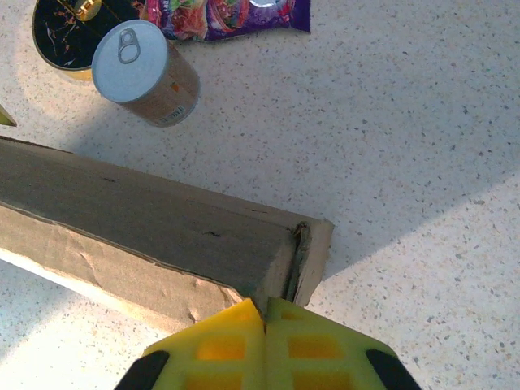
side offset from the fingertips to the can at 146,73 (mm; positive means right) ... -98
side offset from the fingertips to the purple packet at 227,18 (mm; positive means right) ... -34
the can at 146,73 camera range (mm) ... 265
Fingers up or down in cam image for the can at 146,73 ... up
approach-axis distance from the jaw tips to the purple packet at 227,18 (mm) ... 272
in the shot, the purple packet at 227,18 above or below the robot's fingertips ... above
